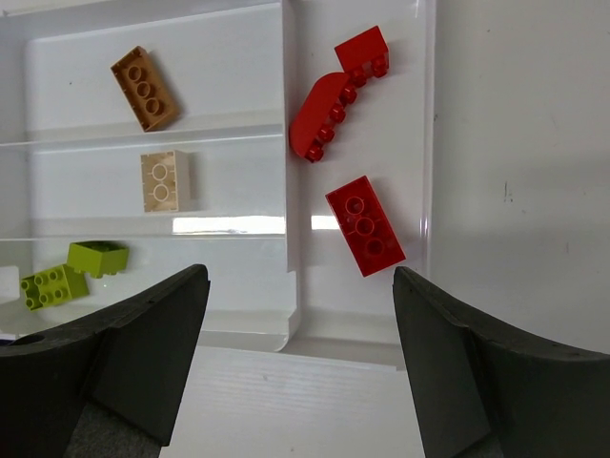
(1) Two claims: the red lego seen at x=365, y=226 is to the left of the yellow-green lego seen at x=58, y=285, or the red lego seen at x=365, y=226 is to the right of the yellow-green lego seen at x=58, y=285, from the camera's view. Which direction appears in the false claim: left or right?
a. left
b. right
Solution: a
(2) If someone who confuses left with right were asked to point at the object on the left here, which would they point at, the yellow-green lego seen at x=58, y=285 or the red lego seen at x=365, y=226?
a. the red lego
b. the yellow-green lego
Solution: a
